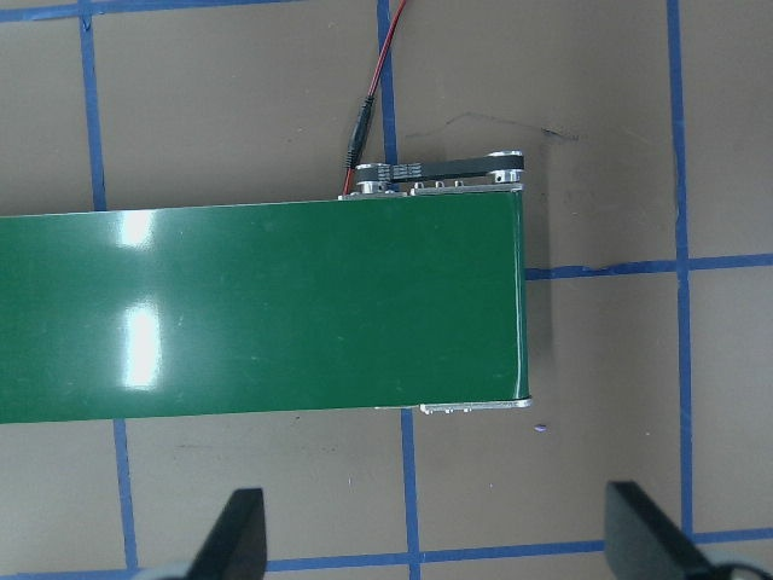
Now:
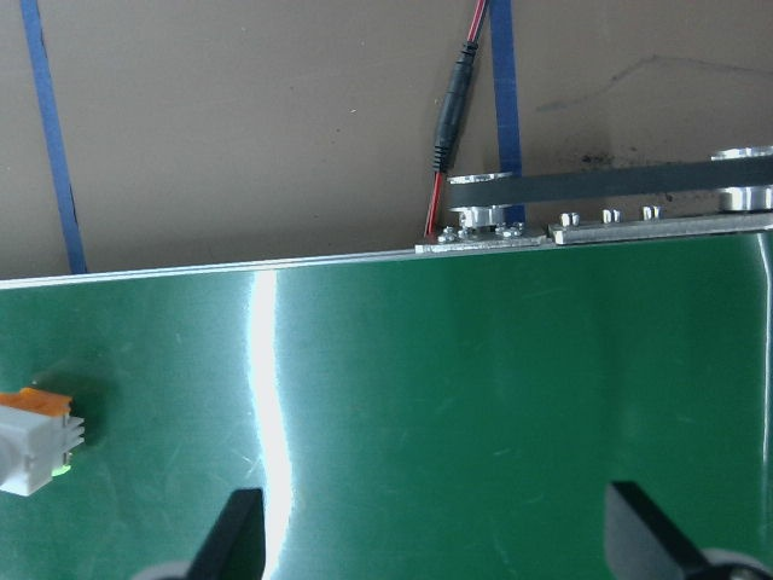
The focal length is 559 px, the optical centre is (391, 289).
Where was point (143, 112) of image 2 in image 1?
[161, 121]
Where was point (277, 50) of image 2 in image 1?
[254, 90]
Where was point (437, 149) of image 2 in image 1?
[349, 154]
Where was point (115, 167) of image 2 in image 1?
[137, 154]
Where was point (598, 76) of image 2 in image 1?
[439, 120]
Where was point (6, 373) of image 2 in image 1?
[65, 272]
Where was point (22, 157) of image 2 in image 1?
[68, 144]
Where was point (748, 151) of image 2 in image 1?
[502, 153]
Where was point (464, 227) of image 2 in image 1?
[364, 191]
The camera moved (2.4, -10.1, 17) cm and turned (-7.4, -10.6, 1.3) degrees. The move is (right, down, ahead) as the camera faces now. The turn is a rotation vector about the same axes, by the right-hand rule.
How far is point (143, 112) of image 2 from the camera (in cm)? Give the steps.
Match in image 1: (161, 121)
Lens distortion: small
Corrected for the turn = (161, 121) rotated by (7.4, 10.6, -1.3) degrees = (263, 55)
Parallax in x = 263 - 143 = 120 px
Pixels from centre = 263 - 391 = -128 px
Depth = (focal length × move right - pixels from centre × move ahead) / parallax = (559 × 2.4 - (-128) × 17) / 120 = (1341.6 - (-2176)) / 120 = 3517.6 / 120 = 29.3 cm
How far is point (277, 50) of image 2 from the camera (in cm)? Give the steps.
Match in image 1: (254, 90)
Lens distortion: small
Corrected for the turn = (254, 90) rotated by (7.4, 10.6, -1.3) degrees = (350, 14)
Parallax in x = 350 - 277 = 73 px
Pixels from centre = 350 - 391 = -41 px
Depth = (focal length × move right - pixels from centre × move ahead) / parallax = (559 × 2.4 - (-41) × 17) / 73 = (1341.6 - (-697)) / 73 = 2038.6 / 73 = 27.9 cm
